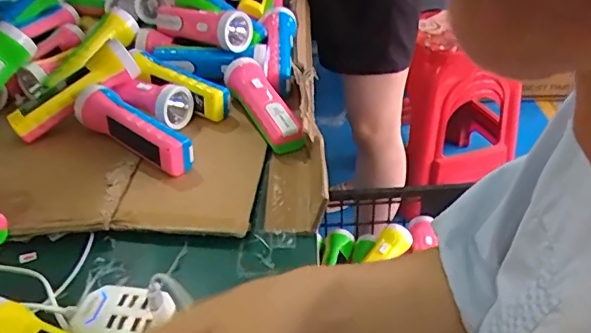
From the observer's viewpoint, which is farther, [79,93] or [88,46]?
[88,46]

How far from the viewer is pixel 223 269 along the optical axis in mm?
468

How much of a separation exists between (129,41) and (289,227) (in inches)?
15.91

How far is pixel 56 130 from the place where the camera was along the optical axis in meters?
0.629

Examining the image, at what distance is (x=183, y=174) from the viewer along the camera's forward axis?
22.24 inches

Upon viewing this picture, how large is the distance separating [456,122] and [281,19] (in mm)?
1204

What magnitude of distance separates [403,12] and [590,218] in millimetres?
879

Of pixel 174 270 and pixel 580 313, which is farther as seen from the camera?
pixel 174 270

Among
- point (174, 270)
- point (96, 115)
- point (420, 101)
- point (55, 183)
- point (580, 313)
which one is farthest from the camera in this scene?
point (420, 101)

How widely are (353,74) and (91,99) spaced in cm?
60.6

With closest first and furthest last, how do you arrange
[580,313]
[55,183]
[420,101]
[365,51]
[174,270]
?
[580,313]
[174,270]
[55,183]
[365,51]
[420,101]

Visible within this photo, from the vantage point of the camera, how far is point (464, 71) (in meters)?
1.408

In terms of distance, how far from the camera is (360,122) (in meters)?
1.150

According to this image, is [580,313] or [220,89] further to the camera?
[220,89]

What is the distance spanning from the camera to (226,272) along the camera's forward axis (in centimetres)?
46.6

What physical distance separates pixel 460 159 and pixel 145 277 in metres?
1.259

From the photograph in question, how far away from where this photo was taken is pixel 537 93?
212.2 centimetres

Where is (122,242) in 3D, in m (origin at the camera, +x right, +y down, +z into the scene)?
(-0.163, 0.072, 0.489)

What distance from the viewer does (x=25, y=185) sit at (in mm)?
676

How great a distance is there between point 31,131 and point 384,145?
0.768m

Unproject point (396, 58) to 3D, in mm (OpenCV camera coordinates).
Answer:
(210, -225, 1082)

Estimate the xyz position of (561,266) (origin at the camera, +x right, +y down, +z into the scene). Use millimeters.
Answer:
(120, 45, 233)

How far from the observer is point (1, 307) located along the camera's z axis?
1.219 ft
